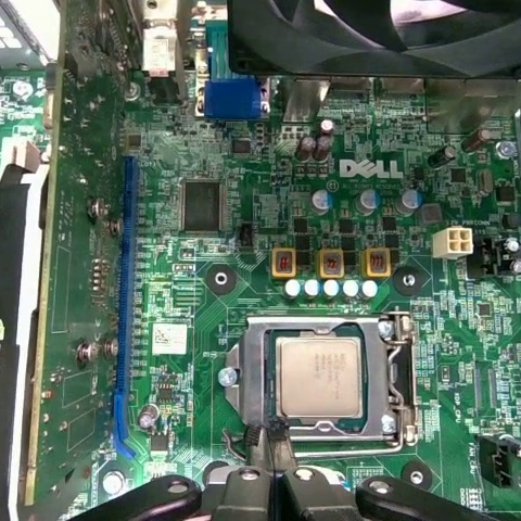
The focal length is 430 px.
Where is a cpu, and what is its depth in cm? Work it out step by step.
Location: (318, 375)
Endpoints: (278, 377), (360, 377)
Span in the image = 360 − 278 = 82 px
Actual span ≈ 3.1 cm
Depth = focal length × actual span / span in the image = 430 × 3.1 / 82 = 16.3 cm
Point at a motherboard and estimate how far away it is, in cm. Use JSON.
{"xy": [251, 294], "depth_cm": 17.1}
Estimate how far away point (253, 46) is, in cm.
11.6
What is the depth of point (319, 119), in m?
0.182
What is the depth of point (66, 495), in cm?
12.1
